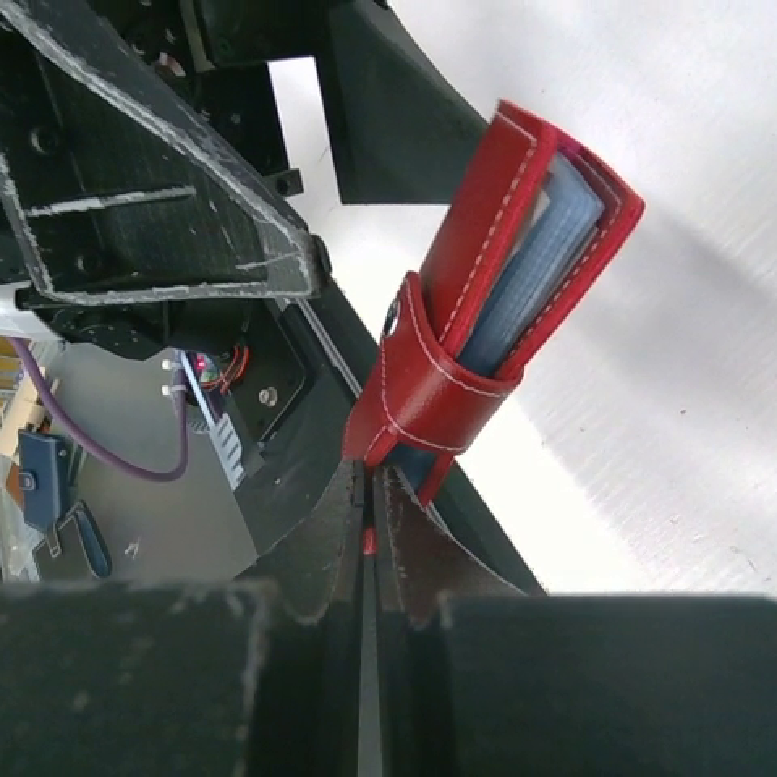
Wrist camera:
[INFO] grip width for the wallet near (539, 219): 1.2 inches
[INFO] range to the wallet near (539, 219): 4.4 inches
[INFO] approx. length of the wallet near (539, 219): 2.9 inches
